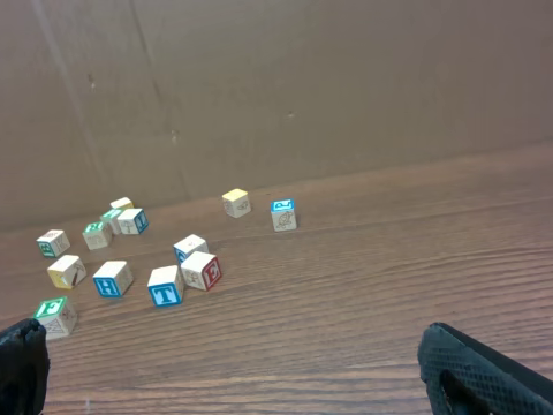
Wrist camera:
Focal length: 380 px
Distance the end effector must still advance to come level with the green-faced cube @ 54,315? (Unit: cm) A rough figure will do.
approximately 23 cm
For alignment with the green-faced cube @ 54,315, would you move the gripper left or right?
left
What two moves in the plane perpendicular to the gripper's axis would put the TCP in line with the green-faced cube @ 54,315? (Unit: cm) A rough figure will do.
20 cm to the left / 19 cm down
